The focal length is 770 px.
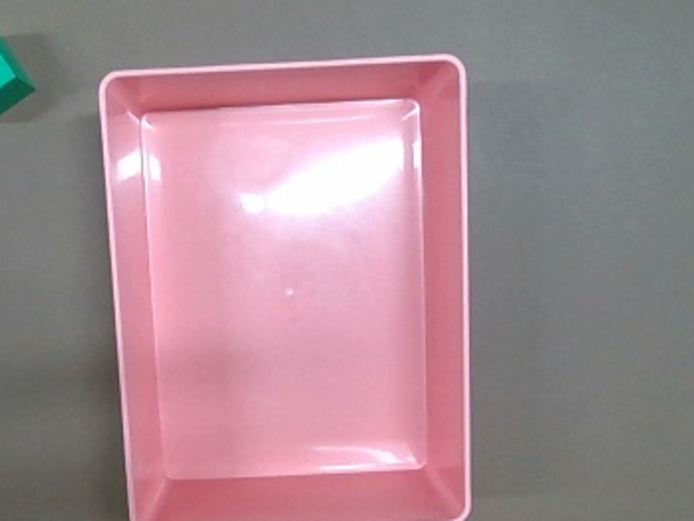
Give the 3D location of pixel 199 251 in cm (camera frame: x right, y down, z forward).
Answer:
(-11.8, -0.7, 61.2)

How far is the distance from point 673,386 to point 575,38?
0.947 feet

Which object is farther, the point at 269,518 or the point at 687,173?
the point at 687,173

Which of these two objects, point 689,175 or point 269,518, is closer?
point 269,518

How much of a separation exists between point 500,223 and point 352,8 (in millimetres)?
202

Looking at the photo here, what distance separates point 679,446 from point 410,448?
22.3 cm

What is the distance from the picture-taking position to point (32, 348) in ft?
1.974

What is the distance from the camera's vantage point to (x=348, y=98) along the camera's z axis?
1.998 ft

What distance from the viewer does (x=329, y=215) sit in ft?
2.034

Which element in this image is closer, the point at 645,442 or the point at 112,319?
the point at 112,319

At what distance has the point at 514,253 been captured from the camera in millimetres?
635

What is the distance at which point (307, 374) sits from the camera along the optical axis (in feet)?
2.047

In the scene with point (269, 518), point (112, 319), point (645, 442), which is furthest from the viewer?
point (645, 442)

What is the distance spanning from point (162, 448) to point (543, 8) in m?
0.458

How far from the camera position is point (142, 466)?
21.76 inches

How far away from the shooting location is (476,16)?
62.4 centimetres

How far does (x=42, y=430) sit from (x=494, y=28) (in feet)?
1.578

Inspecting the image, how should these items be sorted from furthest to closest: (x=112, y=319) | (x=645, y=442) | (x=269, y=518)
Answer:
1. (x=645, y=442)
2. (x=112, y=319)
3. (x=269, y=518)

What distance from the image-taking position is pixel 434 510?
21.95 inches

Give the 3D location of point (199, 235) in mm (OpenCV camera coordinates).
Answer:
(-118, -19, 611)

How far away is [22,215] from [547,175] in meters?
0.417

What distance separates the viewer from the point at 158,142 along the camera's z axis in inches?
23.84

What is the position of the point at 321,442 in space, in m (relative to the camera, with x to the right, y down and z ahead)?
(-0.022, 0.151, 0.628)
